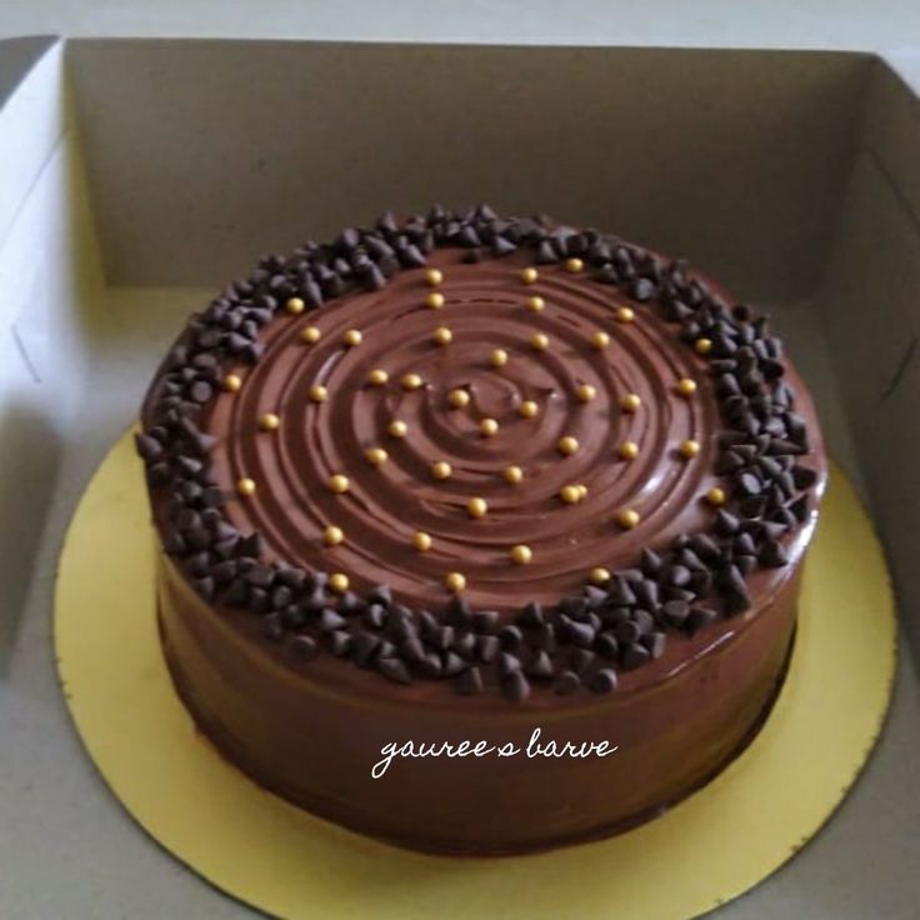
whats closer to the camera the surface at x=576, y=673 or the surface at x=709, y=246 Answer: I'd say the surface at x=576, y=673.
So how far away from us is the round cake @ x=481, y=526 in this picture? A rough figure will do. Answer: That's 558 millimeters.
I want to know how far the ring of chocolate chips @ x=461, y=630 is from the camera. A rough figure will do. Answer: The ring of chocolate chips @ x=461, y=630 sits about 534 millimeters away.
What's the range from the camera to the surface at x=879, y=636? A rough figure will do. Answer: Depth: 619 millimeters.
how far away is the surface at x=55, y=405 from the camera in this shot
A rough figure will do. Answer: Its depth is about 682 millimeters.
